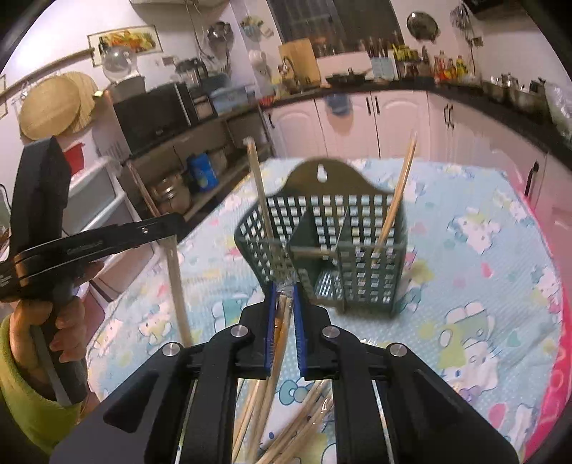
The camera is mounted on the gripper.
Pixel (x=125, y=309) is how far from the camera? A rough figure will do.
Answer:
About 34 centimeters.
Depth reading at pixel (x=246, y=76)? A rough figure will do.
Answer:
About 156 centimeters.
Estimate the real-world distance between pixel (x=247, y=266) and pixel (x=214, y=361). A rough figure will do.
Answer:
About 30 centimeters.
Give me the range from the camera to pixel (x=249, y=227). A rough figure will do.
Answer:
About 26 centimeters.
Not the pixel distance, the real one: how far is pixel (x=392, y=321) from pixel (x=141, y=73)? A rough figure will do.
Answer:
About 170 centimeters.
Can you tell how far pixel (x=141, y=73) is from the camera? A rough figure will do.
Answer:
About 89 centimeters.
